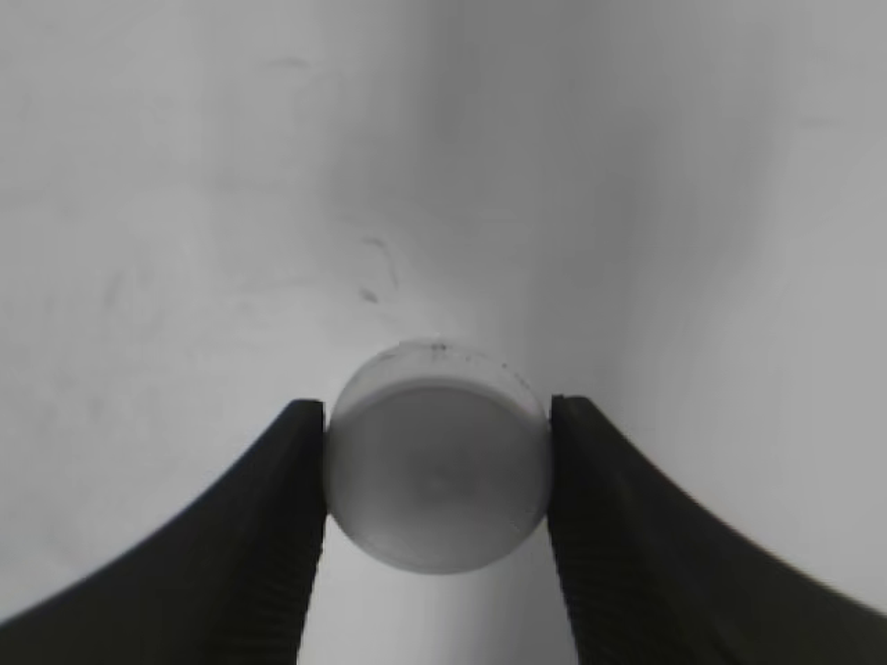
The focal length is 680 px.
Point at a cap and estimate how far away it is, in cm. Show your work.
Pixel: (434, 478)
Edges: (325, 457), (550, 457)
Size in pixels = 550 - 325 = 225 px
Actual size ≈ 3.7 cm
Depth = focal length · actual size / size in pixels = 680 · 3.7 / 225 = 11.2 cm
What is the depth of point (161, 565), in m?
0.07
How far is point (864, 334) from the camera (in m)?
0.18
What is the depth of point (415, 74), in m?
0.17
